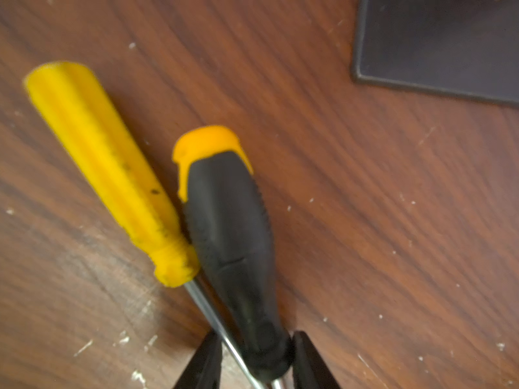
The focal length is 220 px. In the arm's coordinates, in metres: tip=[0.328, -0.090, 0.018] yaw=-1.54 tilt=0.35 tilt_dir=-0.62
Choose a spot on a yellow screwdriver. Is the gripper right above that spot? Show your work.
Yellow screwdriver: pixel (68, 95)
Spot straight below the gripper: (254, 334)
Offset right in the picture ~ -0.052 m
Offset up in the picture ~ 0.086 m
Picture right, in the arm's axes = (cos(yaw), sin(yaw)) = (cos(-1.54), sin(-1.54)) = (0.031, -1.000)
Picture up, in the arm's axes = (-sin(yaw), cos(yaw)) = (1.000, 0.031)
Move = offset right * picture right + offset up * picture up = -0.052 * (0.031, -1.000) + 0.086 * (1.000, 0.031) = (0.084, 0.055) m
New position = tip + move = (0.328, -0.090) + (0.084, 0.055) = (0.412, -0.035) m
Distance to move = sqrt(0.084**2 + 0.055**2) = 0.100 m
Lined up (within 0.02 m)? 0.100 >= 0.02, so no
